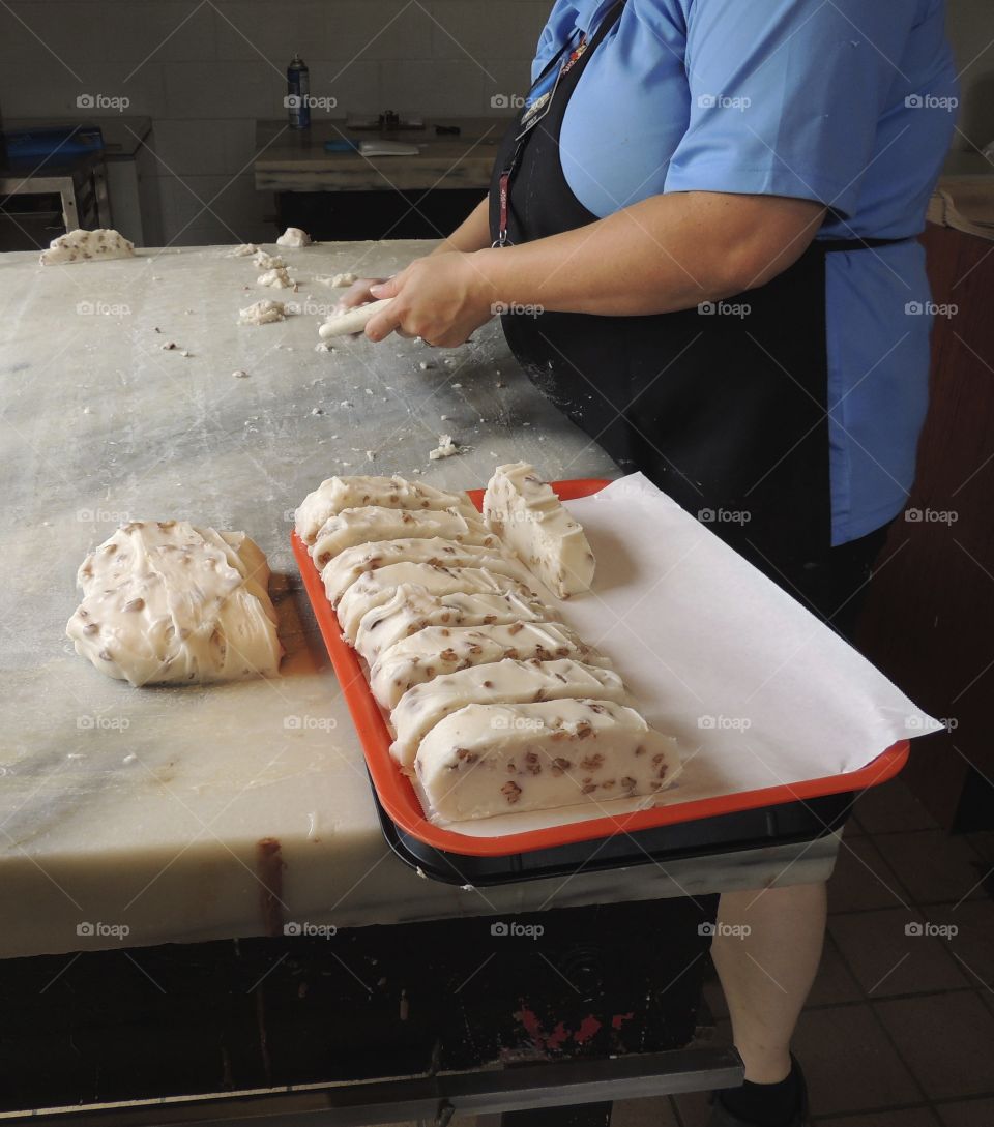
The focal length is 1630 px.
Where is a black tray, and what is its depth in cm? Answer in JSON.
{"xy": [626, 844], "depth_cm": 98.8}
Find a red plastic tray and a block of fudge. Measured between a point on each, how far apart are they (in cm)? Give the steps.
Red plastic tray: pixel (534, 838), depth ≈ 95.3 cm
Block of fudge: pixel (541, 759), depth ≈ 96.8 cm
Difference in the image plane ≈ 4.5 cm
Depth difference = 96.8 - 95.3 = 1.5 cm
Total distance = sqrt(difference in the image plane^2 + depth difference^2) = sqrt(4.5^2 + 1.5^2) = 4.7 cm
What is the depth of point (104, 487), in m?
1.395
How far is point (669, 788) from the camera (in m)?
1.000
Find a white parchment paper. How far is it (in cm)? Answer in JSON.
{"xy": [719, 659], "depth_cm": 112.6}
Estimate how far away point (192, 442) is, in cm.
149.1
